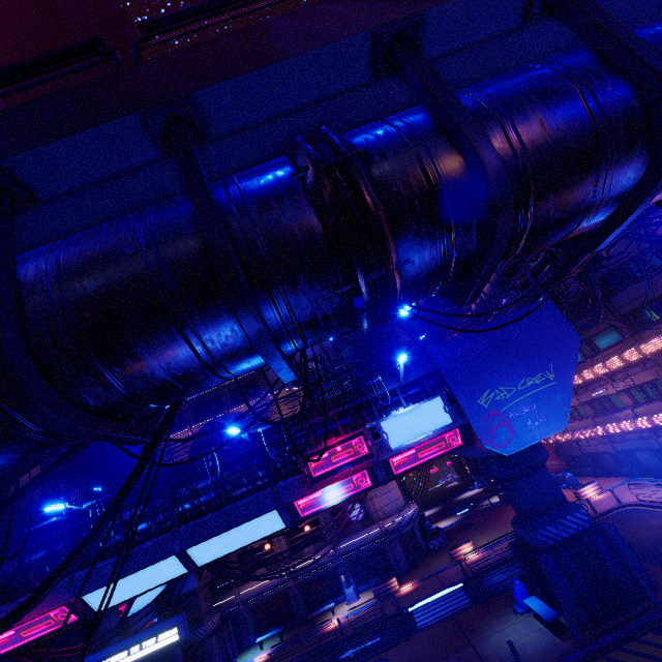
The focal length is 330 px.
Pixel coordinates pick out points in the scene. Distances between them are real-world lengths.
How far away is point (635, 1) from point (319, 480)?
1652 centimetres

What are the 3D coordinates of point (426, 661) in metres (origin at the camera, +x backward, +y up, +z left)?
(-16.83, -16.80, -4.86)

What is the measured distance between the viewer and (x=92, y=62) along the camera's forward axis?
11.0ft

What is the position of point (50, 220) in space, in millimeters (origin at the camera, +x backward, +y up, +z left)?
(-3043, 1013, 2582)

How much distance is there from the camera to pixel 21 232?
303 cm

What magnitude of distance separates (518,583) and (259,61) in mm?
24150

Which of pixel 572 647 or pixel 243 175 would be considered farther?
pixel 572 647

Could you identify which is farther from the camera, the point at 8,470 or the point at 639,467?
the point at 639,467

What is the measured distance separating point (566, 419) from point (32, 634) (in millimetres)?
26672

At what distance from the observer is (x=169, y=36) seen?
11.2 feet

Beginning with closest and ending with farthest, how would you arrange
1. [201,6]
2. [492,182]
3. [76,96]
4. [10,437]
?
[492,182] < [10,437] < [76,96] < [201,6]

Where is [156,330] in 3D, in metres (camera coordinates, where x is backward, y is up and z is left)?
(-2.41, 0.00, 1.27)

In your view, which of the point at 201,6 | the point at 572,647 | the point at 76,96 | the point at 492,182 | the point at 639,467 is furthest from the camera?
the point at 639,467

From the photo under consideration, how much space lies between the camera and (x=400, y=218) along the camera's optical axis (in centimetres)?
252

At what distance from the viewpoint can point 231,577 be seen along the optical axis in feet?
51.8

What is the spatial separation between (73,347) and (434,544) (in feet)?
131

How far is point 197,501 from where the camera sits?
53.2 ft

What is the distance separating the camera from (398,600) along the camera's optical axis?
25.6 meters

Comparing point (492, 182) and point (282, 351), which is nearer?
point (492, 182)

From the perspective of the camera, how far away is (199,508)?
16.3m

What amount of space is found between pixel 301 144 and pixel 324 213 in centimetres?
66

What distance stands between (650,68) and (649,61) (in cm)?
6

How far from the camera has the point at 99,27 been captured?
41.9 metres
